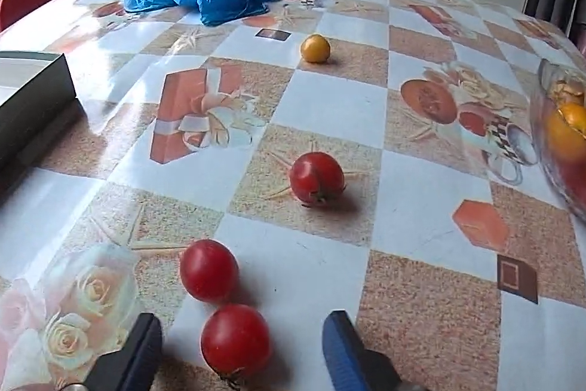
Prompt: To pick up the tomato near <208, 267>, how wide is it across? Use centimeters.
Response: A grasp on the tomato near <208, 267> requires a jaw opening of about 2.2 centimeters.

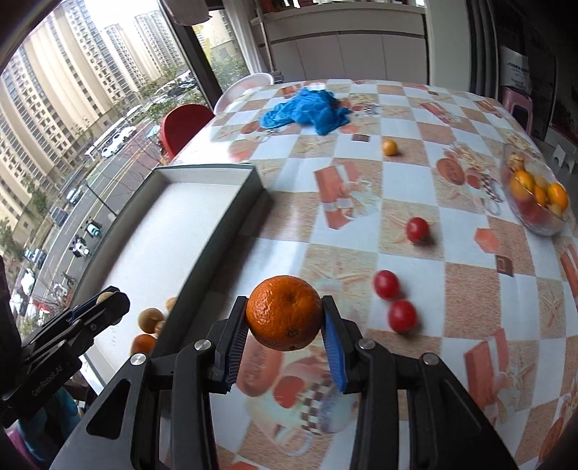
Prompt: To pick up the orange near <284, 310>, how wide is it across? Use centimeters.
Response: A grasp on the orange near <284, 310> requires a jaw opening of about 3.6 centimeters.

